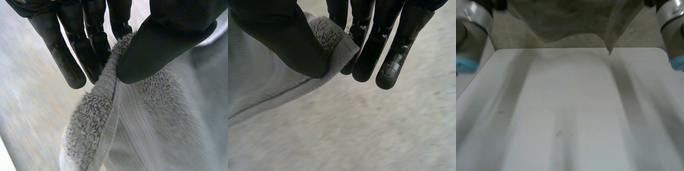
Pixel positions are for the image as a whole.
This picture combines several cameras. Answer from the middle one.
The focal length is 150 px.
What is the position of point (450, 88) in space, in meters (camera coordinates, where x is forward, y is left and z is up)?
(0.633, -0.465, -0.013)

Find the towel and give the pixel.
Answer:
[260,87]

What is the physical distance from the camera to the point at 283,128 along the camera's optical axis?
20.34 inches

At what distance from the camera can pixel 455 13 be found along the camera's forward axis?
73.8 centimetres

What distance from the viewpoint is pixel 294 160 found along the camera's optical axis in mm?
498

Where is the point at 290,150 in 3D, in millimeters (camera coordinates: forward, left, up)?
(504, 176, -226)

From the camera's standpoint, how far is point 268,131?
509 mm

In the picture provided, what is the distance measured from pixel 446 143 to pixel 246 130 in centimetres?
74.2

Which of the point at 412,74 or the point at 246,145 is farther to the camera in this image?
the point at 412,74

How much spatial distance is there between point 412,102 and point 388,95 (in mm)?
106

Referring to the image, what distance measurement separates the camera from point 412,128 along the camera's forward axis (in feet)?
1.878

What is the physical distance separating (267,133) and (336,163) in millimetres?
263

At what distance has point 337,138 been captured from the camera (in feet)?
1.739

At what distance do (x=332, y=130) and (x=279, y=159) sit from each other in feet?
0.669

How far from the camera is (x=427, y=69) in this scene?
2.104 ft

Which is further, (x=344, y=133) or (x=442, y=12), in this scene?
(x=442, y=12)

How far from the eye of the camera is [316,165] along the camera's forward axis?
1.649 ft
